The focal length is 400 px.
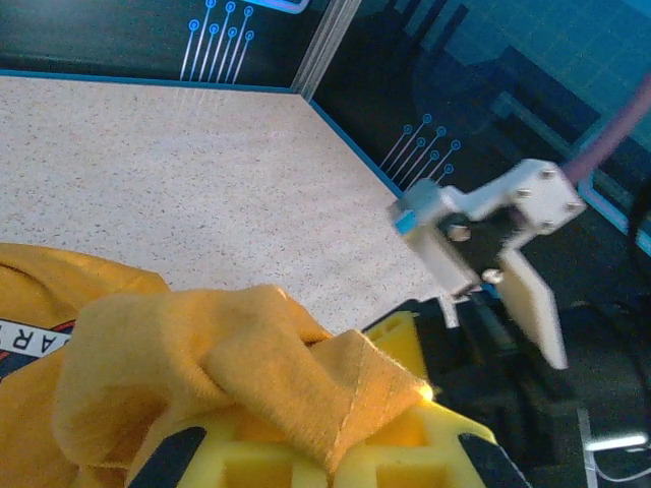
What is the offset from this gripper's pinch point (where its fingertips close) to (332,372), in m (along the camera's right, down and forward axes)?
(0.000, -0.012, -0.026)

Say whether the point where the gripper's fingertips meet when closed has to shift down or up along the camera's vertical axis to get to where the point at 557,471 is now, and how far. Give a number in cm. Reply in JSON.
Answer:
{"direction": "down", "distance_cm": 4.1}

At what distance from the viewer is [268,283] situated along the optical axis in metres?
0.46

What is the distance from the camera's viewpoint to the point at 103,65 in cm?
57.2

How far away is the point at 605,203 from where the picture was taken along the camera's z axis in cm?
56.8

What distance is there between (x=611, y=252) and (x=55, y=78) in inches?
31.94

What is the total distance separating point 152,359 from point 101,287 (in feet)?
0.85

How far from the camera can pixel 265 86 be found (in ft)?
2.62

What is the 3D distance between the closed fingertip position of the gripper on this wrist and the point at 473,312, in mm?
112

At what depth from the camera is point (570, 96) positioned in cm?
56.8

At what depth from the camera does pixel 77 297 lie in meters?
0.28

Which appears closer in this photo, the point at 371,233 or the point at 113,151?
the point at 113,151

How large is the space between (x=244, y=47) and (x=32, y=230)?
49.9 cm

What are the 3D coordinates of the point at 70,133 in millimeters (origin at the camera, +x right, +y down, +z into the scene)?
(-300, -129, 462)

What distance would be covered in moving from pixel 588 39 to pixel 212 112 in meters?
0.56

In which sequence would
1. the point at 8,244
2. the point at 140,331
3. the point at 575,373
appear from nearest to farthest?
the point at 140,331 → the point at 575,373 → the point at 8,244

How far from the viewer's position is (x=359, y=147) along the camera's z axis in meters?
0.82

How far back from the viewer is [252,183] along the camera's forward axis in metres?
0.56

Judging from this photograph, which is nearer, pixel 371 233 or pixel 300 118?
pixel 371 233

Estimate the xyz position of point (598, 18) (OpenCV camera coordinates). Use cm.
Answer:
(36.8, -30.3, 52.8)

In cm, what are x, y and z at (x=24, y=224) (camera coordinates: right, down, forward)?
(-27.8, -1.8, 36.3)

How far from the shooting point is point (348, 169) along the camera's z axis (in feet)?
2.37

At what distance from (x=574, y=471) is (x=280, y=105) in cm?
74.3

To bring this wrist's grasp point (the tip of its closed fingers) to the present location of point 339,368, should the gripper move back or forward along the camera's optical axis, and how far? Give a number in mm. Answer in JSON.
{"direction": "back", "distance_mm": 25}

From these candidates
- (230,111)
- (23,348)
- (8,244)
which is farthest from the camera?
(230,111)

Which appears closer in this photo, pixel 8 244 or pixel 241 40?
pixel 8 244

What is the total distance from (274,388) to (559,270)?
682 millimetres
